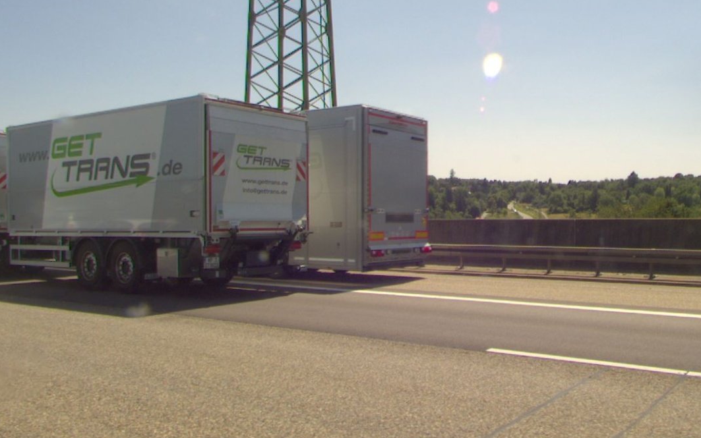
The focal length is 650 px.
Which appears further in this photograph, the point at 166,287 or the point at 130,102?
the point at 166,287

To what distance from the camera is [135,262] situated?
13981 mm

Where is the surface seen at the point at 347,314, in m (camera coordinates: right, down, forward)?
(-0.01, 1.45, 10.40)

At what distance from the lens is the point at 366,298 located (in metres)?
12.6

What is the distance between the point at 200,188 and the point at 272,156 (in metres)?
1.61

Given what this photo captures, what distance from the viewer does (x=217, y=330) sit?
30.4 feet

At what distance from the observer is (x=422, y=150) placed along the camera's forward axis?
1596cm

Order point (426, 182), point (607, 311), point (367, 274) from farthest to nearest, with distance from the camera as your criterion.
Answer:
1. point (367, 274)
2. point (426, 182)
3. point (607, 311)

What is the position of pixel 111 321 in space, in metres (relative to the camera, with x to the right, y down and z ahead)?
(-3.46, 1.46, 10.35)

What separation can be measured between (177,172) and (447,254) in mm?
7991

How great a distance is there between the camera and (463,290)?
44.6 feet

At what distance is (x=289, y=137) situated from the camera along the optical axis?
13639 mm

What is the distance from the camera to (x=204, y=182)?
40.5 feet

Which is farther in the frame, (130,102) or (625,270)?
(625,270)

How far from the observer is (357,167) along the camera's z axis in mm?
15168

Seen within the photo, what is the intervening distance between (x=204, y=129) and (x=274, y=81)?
4999 cm

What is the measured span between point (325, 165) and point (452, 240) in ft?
17.2

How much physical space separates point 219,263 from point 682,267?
10596mm

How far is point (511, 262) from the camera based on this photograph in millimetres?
17823

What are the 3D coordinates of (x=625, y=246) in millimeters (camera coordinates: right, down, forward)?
(6993, 681, 15637)

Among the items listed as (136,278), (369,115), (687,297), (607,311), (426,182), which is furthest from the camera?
(426,182)

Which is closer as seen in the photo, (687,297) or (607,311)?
(607,311)

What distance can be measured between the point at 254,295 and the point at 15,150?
763cm
